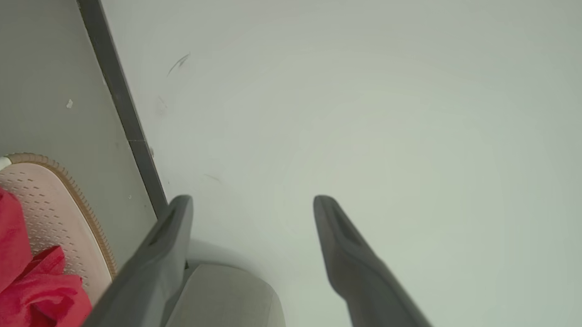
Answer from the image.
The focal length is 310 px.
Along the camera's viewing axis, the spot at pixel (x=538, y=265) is 67.3cm out.
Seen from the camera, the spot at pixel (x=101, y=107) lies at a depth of 58.4cm.
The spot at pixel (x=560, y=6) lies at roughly 44.4cm from the camera.
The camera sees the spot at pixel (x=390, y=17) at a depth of 48.1cm.
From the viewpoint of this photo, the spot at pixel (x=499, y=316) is 76.6cm away.
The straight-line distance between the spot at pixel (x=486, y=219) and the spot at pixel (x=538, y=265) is 16.4cm.
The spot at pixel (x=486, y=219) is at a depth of 64.3cm.
